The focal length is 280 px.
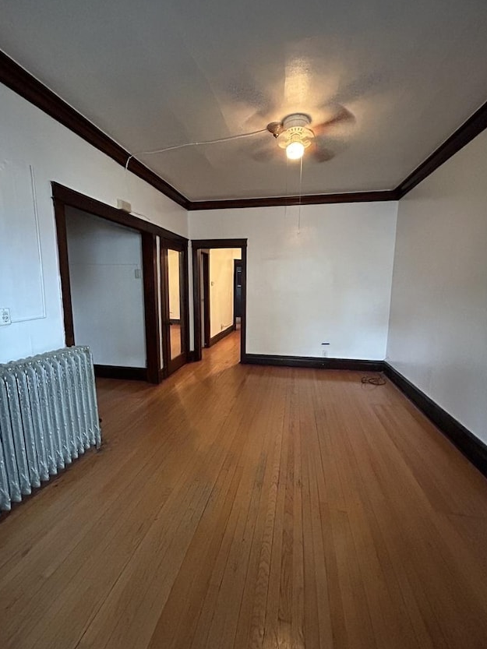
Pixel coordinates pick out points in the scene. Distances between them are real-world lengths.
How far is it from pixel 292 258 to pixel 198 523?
3.64m

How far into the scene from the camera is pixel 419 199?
3300mm

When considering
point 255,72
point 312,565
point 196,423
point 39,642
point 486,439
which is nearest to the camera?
point 39,642

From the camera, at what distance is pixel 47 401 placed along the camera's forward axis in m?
1.85

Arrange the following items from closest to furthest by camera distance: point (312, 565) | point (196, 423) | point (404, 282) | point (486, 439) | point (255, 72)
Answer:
1. point (312, 565)
2. point (255, 72)
3. point (486, 439)
4. point (196, 423)
5. point (404, 282)

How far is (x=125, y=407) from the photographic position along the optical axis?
310cm

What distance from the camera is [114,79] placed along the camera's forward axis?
180 cm

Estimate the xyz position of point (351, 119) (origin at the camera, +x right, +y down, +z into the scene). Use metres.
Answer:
(0.85, -1.61, 2.22)

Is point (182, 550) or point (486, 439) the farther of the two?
point (486, 439)

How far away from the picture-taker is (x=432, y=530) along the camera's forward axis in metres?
1.56

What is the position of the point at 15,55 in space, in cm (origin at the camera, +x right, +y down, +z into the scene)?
(-131, -154, 162)

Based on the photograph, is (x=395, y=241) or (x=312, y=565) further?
(x=395, y=241)

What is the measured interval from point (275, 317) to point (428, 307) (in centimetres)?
212

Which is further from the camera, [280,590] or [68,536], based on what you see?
[68,536]

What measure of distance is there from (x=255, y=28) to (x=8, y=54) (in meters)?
1.42

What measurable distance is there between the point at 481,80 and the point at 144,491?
11.2ft

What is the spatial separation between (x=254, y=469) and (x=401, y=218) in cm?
368

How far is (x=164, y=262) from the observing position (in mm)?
3829

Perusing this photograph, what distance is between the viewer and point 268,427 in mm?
2675

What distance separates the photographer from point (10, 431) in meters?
1.62

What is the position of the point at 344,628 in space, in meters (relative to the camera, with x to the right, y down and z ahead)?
(0.39, 1.18, 1.12)

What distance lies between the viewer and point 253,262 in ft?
14.8

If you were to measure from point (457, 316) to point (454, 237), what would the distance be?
0.73 metres
